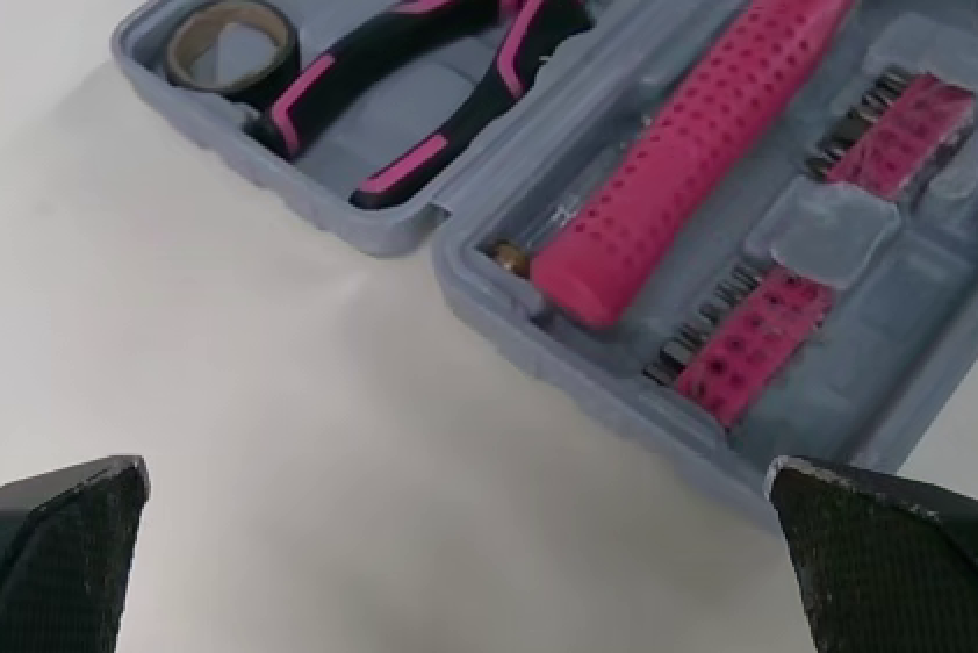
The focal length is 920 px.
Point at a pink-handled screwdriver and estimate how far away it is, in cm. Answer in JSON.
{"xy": [595, 266], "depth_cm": 21.5}
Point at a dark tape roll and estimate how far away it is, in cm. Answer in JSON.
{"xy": [198, 33], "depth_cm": 28.7}
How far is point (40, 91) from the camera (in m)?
0.296
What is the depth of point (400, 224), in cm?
24.3
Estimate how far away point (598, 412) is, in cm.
22.3
